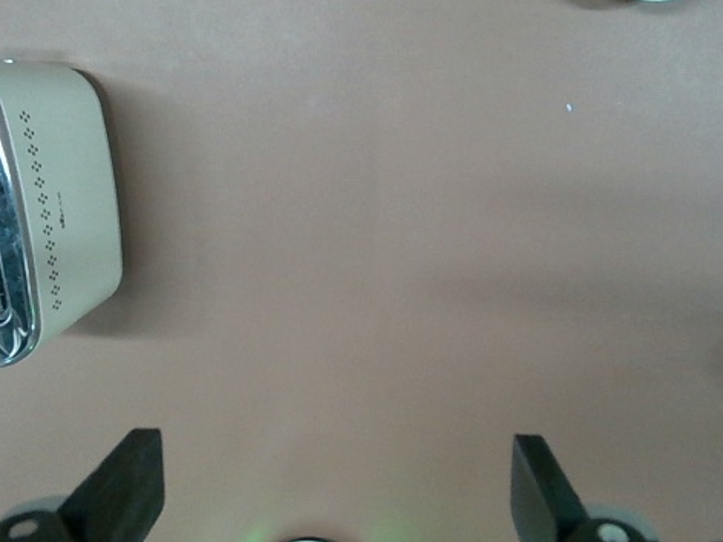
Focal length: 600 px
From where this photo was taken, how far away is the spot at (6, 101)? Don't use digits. forty-five centimetres
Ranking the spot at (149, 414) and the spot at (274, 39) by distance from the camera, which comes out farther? the spot at (149, 414)
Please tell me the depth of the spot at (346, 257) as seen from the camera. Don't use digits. sixty-four centimetres
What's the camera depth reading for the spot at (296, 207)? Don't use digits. sixty-two centimetres
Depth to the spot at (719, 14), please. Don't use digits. fifty-four centimetres
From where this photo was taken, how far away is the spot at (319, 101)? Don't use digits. fifty-nine centimetres
